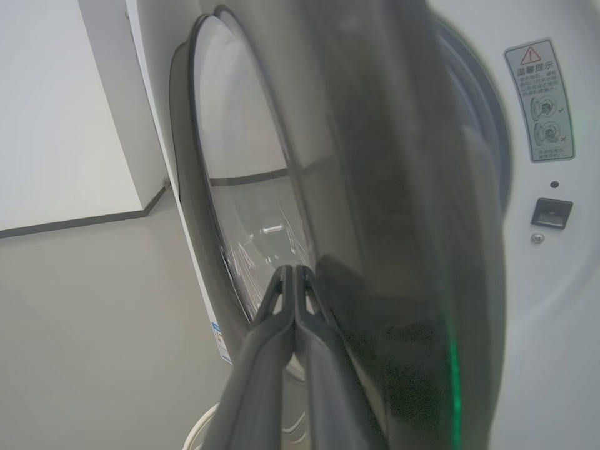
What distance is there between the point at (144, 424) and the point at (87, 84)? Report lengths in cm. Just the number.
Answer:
145.2
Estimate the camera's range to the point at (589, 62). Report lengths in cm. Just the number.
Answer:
17.3
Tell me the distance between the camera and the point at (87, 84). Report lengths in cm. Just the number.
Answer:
132.4
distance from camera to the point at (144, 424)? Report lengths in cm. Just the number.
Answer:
55.0
